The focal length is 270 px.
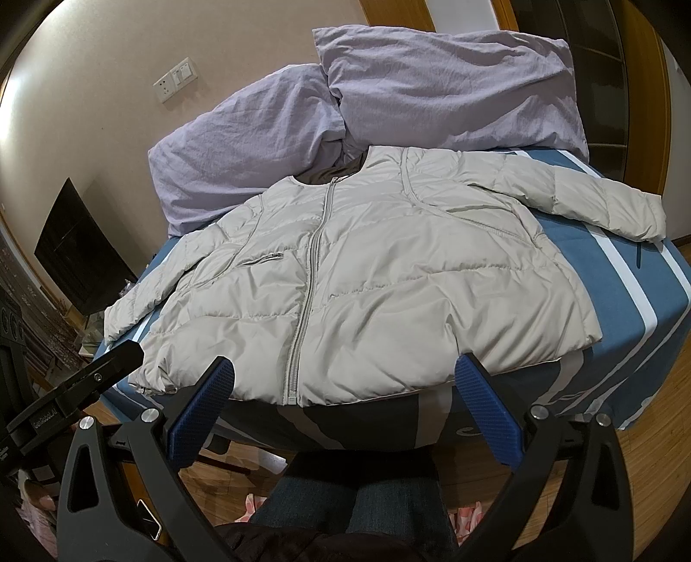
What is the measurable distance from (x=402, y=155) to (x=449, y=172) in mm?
151

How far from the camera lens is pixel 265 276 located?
1.034ft

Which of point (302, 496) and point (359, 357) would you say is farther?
point (302, 496)

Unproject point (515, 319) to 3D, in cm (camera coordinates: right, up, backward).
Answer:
(12.6, -3.0, -16.7)

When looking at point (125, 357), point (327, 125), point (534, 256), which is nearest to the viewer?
point (125, 357)

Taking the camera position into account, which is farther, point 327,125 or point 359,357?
point 327,125

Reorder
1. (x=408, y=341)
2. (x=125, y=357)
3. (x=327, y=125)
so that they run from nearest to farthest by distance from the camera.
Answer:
1. (x=125, y=357)
2. (x=408, y=341)
3. (x=327, y=125)

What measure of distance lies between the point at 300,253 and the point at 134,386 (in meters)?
0.320

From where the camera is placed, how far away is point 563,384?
7.05 inches

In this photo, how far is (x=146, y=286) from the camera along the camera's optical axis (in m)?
0.483

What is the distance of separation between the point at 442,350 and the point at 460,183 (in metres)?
0.276

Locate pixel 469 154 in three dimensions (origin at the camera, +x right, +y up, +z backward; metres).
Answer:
(0.226, 0.228, -0.411)

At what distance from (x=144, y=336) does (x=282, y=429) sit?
344 mm

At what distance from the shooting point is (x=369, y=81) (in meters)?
0.462

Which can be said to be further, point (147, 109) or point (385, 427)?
point (147, 109)

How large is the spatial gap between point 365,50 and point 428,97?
0.179m

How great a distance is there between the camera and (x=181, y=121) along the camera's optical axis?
2.065ft

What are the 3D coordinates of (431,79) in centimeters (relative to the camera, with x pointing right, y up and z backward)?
(17.8, 41.3, -41.3)

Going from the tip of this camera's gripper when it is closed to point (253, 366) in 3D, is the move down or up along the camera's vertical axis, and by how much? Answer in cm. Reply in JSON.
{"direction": "down", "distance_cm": 4.1}

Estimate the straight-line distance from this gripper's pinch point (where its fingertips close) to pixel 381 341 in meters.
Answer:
0.077

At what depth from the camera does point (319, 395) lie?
19.3 cm

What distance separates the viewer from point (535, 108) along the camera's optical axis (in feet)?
1.307

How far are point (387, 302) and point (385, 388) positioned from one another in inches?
2.91

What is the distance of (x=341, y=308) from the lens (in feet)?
0.771

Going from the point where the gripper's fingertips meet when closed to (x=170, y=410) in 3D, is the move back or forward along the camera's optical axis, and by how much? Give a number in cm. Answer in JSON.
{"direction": "back", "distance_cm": 6.3}

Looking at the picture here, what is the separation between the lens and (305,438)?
0.939 feet

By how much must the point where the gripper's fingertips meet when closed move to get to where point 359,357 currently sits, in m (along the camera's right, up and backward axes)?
(0.010, -0.023, -0.069)
